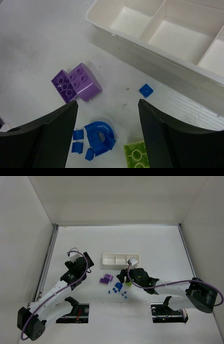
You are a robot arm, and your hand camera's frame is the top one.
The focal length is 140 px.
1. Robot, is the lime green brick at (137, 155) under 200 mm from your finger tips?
Yep
